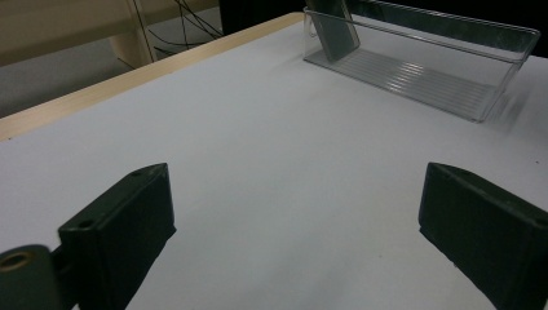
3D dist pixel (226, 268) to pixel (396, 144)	21 centimetres
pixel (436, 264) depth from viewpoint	20 centimetres
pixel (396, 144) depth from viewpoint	29 centimetres
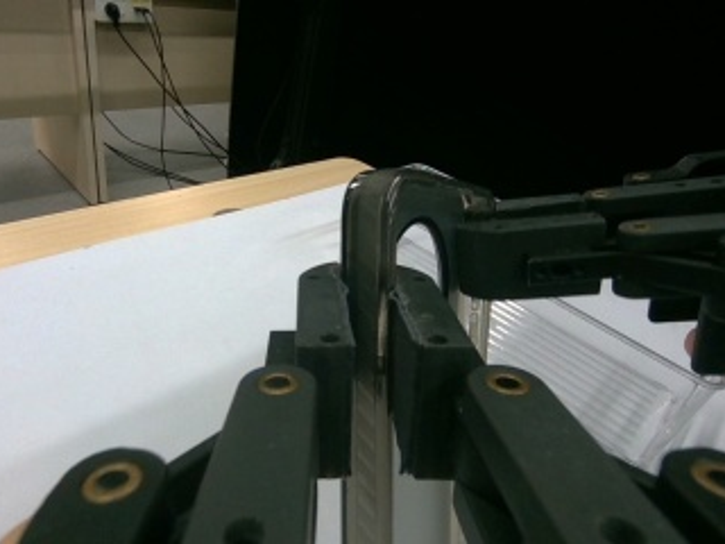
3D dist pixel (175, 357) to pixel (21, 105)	147 centimetres
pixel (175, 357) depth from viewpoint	29 centimetres
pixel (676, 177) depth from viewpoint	18 centimetres
